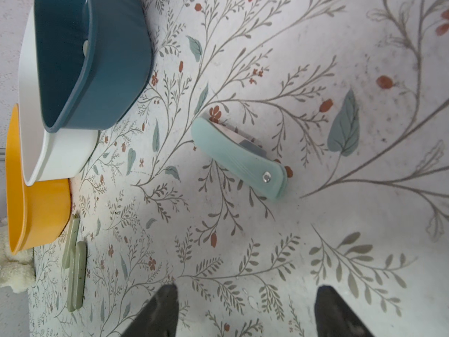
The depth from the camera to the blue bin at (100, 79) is 233 millimeters.
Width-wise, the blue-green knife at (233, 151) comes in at 25 millimeters.
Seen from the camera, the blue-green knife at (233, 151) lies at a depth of 180 millimeters.
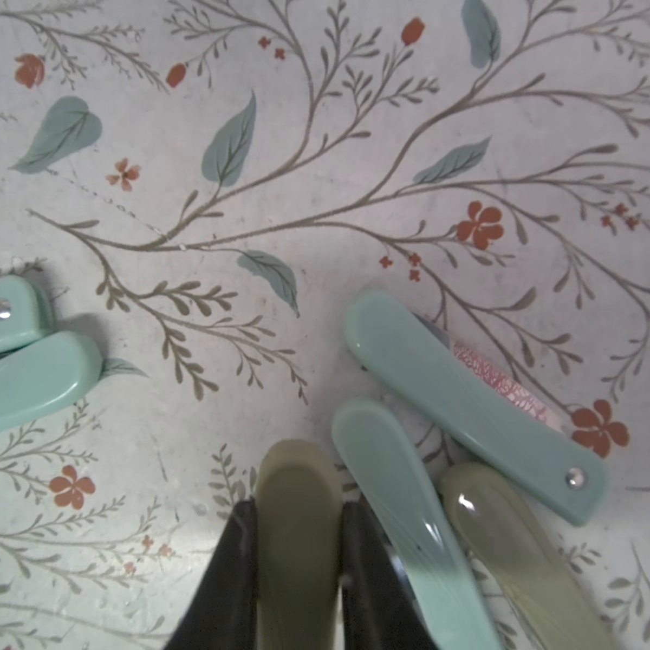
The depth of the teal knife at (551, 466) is 119 millimeters.
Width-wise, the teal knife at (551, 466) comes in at 20 millimeters.
